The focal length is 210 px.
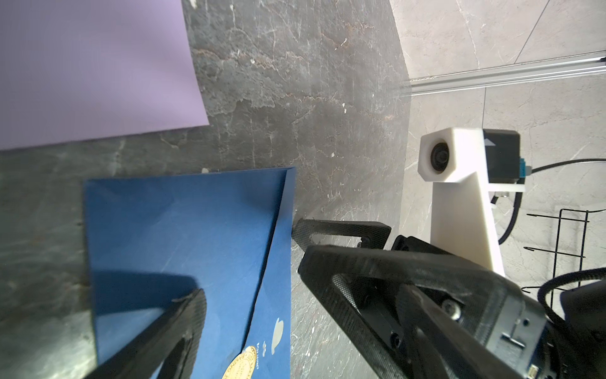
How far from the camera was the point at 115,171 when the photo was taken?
7.2cm

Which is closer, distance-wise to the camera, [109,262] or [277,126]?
[109,262]

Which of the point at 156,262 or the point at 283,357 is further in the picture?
the point at 283,357

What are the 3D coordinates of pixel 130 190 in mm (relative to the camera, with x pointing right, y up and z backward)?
(-61, -3, -75)

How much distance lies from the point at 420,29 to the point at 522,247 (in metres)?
0.55

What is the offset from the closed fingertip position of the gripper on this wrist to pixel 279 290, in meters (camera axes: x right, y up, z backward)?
(-0.017, -0.023, -0.058)

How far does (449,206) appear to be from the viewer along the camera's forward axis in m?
0.14

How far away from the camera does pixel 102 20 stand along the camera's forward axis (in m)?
0.07

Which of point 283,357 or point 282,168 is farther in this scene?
point 283,357

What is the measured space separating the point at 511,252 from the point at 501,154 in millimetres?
618

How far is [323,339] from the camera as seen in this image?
8.95 inches

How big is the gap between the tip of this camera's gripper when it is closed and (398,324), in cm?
4.5

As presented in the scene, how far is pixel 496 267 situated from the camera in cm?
11.1

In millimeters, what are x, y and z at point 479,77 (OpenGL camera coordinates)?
(473, 258, -566)

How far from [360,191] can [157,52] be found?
0.851 ft

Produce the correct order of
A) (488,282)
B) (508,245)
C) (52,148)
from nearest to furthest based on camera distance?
(52,148) < (488,282) < (508,245)

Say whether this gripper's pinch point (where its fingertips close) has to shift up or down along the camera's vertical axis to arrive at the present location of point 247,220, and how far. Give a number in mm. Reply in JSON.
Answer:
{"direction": "up", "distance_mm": 29}

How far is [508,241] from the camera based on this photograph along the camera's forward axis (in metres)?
0.54

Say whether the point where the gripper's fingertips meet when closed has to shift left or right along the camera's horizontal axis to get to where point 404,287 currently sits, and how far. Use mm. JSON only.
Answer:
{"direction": "right", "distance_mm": 43}

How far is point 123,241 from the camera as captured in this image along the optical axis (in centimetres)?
7.5

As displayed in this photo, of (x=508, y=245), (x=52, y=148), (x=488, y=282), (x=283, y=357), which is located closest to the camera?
(x=52, y=148)

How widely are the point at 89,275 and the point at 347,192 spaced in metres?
0.22

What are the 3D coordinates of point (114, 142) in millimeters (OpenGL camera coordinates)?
(-63, 12, -71)

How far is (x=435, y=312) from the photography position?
77mm

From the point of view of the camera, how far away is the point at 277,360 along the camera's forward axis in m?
0.16

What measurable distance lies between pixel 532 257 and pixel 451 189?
628 millimetres

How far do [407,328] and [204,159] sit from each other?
11.2 cm
